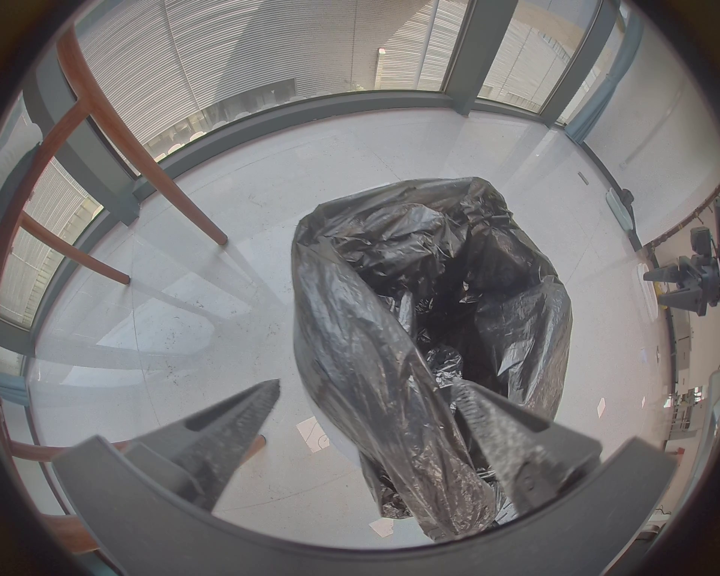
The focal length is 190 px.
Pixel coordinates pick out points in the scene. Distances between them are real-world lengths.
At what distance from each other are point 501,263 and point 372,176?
1.424 ft

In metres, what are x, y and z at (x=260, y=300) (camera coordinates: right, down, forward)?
(-0.190, 0.023, 0.354)

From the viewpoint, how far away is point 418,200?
135 millimetres

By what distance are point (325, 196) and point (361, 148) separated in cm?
23.3

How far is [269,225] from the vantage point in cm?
40.6

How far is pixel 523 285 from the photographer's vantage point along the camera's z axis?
14.6cm

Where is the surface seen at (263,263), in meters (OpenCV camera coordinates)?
(-0.195, -0.051, 0.377)

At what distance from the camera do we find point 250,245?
0.39m

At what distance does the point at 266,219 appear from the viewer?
0.41 m

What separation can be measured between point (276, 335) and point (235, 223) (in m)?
0.28

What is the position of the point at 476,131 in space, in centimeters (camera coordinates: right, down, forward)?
(53.7, -71.3, 65.0)

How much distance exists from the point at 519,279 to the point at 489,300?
36mm

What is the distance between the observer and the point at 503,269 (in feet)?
0.51

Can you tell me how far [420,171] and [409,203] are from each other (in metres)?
0.48

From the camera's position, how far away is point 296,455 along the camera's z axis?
0.27 m

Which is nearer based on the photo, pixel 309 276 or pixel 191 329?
pixel 309 276

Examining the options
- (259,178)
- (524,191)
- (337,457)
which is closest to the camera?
(337,457)

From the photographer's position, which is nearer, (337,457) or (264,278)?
(337,457)

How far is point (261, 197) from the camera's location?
0.43m

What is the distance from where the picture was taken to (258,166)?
0.47 m

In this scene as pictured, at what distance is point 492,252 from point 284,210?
0.42 m

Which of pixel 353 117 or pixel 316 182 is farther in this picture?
pixel 353 117

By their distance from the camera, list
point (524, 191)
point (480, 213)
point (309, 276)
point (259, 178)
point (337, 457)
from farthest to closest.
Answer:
point (524, 191), point (259, 178), point (337, 457), point (480, 213), point (309, 276)
